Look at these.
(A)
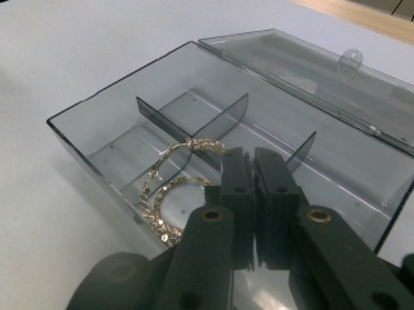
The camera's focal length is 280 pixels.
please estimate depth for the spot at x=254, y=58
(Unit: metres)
About 0.278 m

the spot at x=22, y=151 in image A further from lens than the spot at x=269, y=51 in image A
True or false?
False

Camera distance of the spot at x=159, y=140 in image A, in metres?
About 0.217 m

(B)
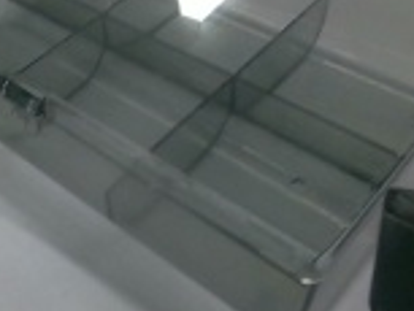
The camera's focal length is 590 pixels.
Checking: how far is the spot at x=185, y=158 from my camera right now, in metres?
About 0.202 m

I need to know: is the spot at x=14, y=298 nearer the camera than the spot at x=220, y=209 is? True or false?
False

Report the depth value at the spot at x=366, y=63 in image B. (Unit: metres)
About 0.242 m

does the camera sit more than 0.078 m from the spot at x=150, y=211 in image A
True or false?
True

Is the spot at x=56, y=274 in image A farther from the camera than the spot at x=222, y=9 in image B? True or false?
False

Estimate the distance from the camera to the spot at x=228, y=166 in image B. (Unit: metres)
About 0.205 m

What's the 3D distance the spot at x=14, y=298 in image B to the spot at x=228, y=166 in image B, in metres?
About 0.084 m

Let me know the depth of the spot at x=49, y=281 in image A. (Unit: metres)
About 0.159 m

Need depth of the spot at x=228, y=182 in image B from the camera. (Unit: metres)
About 0.201 m

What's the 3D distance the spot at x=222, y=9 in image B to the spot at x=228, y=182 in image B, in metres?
About 0.094 m

